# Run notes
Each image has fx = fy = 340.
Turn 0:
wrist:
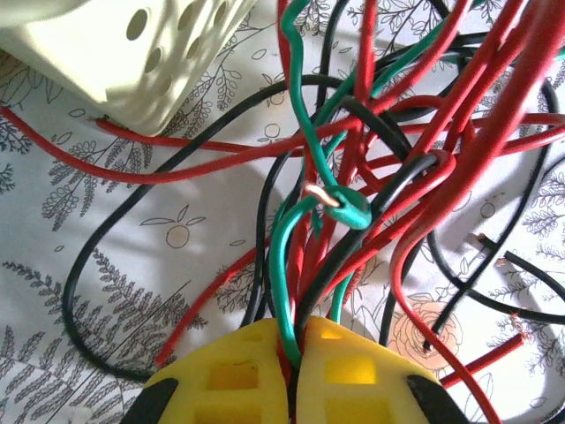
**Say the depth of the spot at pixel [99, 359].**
12 cm

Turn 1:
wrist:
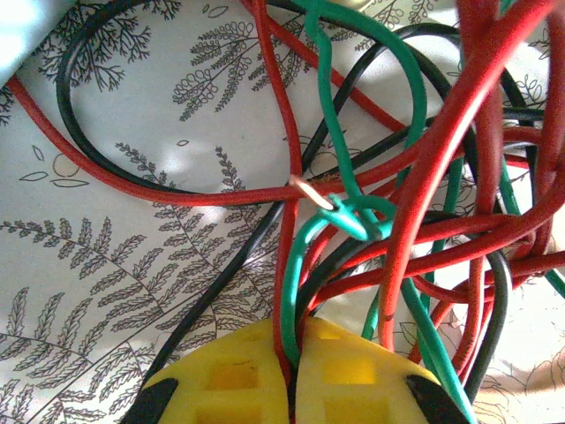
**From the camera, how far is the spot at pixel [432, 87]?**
10 cm

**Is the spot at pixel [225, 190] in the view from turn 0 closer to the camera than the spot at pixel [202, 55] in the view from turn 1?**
no

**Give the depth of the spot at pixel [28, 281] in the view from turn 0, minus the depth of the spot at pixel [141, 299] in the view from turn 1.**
2 cm

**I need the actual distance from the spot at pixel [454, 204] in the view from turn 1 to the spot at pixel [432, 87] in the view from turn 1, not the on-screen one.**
4 cm

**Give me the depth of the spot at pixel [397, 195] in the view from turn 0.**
7 cm

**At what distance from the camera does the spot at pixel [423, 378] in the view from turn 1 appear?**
6 cm

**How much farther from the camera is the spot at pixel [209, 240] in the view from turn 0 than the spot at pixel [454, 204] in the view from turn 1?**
3 cm

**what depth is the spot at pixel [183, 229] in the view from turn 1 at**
10 cm

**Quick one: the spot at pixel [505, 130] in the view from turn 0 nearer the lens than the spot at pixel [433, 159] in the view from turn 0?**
yes

